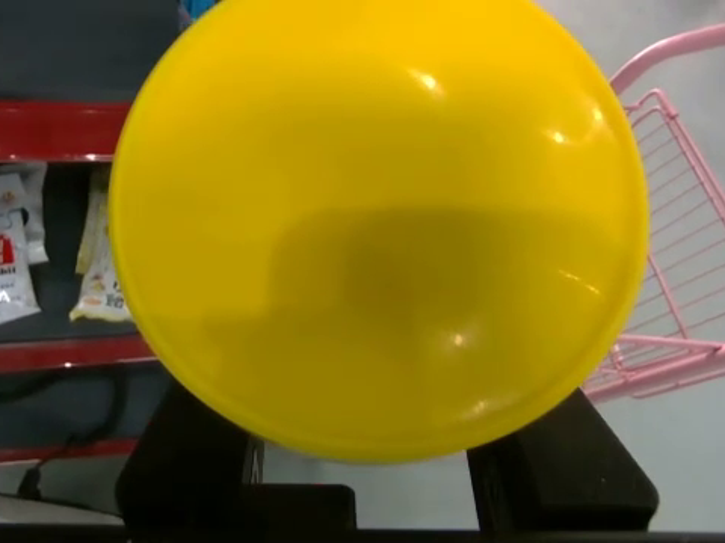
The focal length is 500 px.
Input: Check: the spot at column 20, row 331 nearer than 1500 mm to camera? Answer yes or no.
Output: Yes
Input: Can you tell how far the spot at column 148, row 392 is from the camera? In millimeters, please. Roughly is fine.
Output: Somewhere near 1004 mm.
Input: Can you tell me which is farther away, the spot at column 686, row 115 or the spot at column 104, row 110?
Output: The spot at column 686, row 115 is more distant.
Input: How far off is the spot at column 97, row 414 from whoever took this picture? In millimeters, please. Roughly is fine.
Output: 968 mm or so.
